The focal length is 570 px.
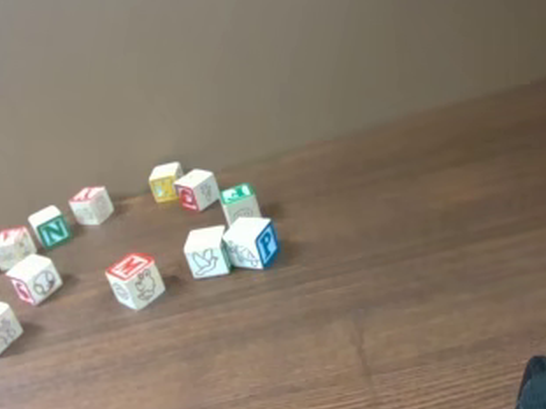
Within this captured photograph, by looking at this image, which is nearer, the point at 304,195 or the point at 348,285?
the point at 348,285

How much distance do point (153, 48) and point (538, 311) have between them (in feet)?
1.38

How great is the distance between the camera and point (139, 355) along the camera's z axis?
0.40 meters

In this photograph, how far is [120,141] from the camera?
612mm

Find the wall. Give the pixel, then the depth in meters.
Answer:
(216,20), 0.564 meters

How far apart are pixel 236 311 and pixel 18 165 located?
34.1 centimetres

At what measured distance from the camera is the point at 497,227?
42.6cm

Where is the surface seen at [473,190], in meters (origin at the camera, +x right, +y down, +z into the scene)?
(0.164, -0.012, 0.476)

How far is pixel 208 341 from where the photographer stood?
393mm

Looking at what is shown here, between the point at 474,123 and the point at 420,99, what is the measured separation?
7.4 centimetres

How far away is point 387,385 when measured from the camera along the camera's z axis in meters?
0.33

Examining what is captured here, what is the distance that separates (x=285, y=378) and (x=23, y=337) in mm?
230

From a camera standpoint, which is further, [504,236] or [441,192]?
[441,192]

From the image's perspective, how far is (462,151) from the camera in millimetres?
537

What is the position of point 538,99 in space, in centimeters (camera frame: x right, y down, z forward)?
(27.3, -10.9, 59.4)

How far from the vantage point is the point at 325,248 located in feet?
1.50

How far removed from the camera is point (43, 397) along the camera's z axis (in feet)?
1.26

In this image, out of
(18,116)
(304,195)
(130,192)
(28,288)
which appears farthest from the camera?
(130,192)
